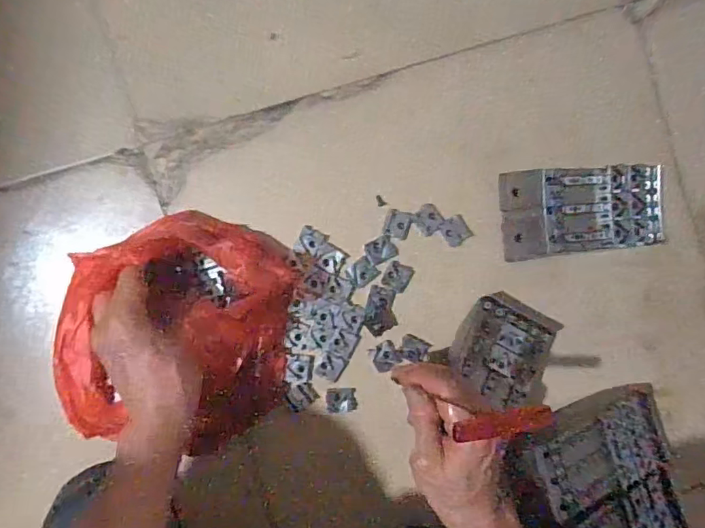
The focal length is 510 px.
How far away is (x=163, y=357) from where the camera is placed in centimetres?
41.0

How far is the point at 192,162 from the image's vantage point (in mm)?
505

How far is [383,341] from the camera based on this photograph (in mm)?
500

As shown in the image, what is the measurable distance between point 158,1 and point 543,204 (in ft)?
1.325

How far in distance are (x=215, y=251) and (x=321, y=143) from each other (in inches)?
5.65

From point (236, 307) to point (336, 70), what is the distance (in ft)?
0.818

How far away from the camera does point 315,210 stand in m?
0.502

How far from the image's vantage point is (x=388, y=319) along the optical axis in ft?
1.643

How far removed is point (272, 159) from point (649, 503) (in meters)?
0.491

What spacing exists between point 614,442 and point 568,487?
0.205ft

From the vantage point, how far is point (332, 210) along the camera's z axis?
0.502 metres

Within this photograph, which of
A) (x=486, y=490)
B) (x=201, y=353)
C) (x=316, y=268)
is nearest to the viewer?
(x=486, y=490)

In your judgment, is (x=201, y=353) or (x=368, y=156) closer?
(x=201, y=353)

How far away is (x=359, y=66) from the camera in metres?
0.516

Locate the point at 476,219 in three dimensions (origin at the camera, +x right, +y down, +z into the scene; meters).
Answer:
(0.124, -0.044, 0.503)

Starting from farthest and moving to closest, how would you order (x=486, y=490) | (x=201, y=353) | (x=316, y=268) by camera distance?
(x=316, y=268)
(x=201, y=353)
(x=486, y=490)

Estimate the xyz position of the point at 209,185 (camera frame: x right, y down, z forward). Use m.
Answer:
(-0.135, -0.074, 0.504)

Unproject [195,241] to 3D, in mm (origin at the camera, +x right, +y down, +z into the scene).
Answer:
(-136, -19, 464)

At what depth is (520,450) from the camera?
453mm

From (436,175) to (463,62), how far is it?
113 millimetres

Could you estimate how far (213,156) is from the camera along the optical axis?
504 mm

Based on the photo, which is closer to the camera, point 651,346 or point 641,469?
point 641,469
